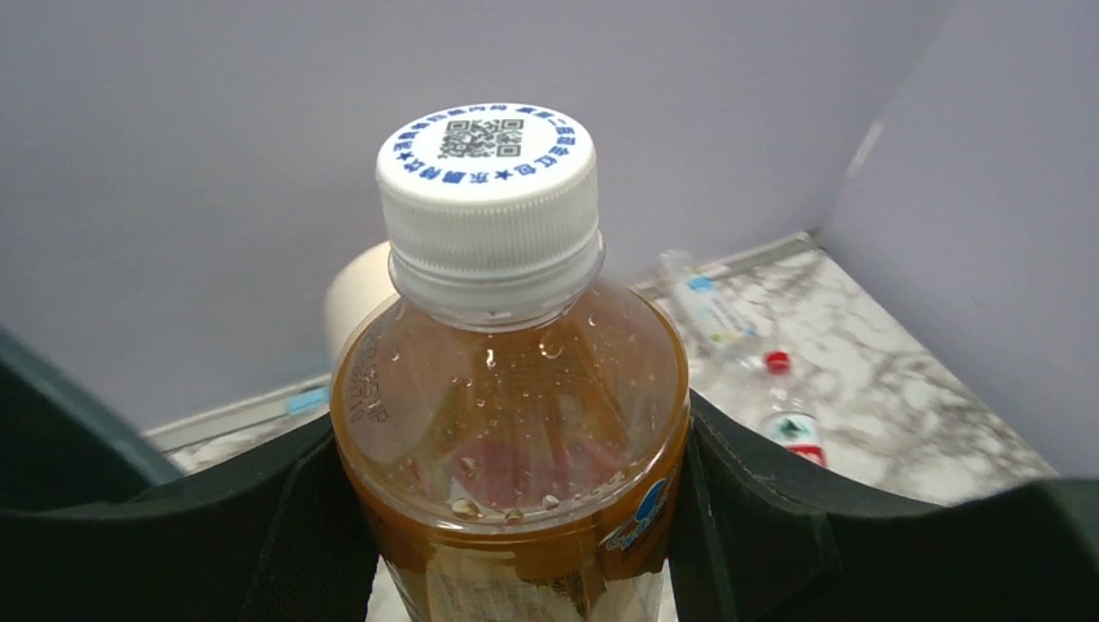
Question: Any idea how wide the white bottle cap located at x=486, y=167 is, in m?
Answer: 0.030 meters

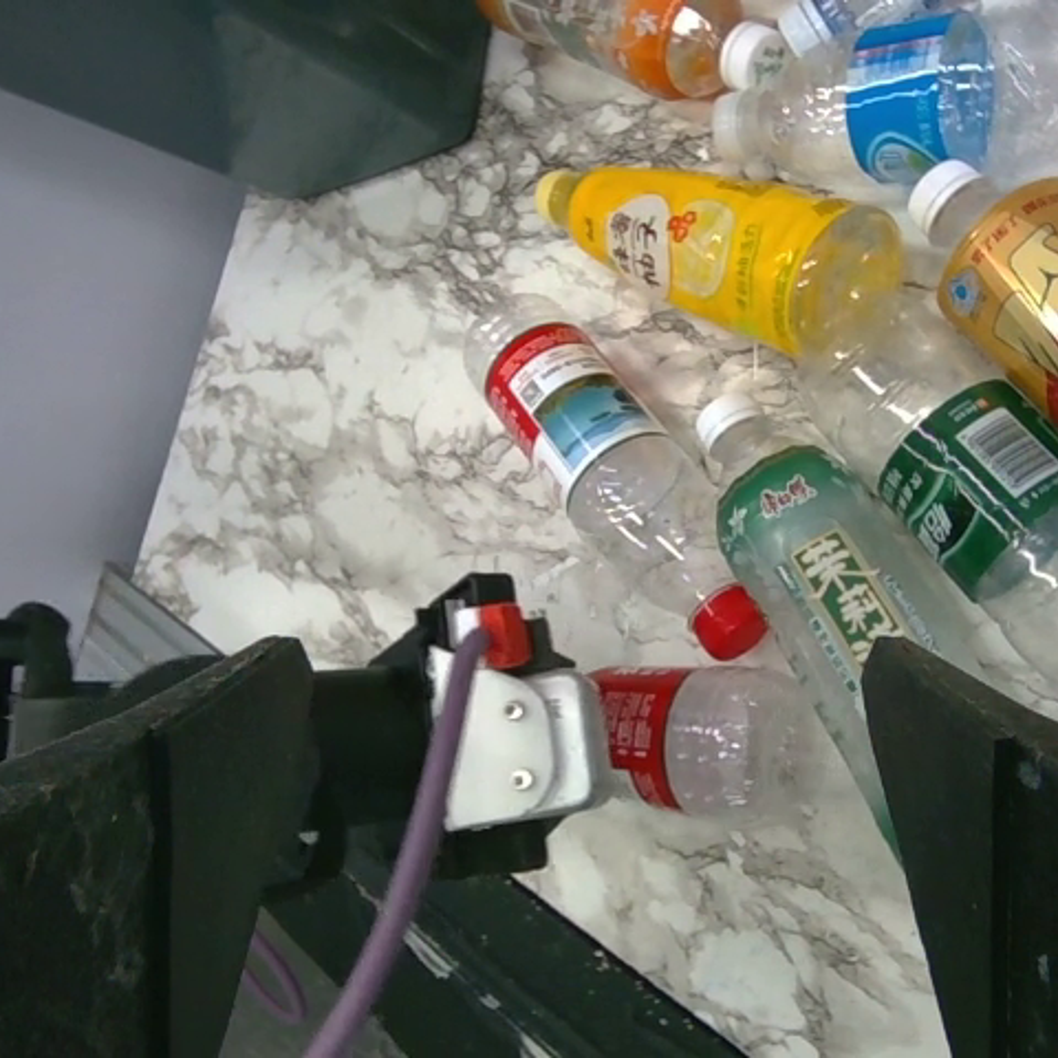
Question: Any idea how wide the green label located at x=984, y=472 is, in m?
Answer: 0.059 meters

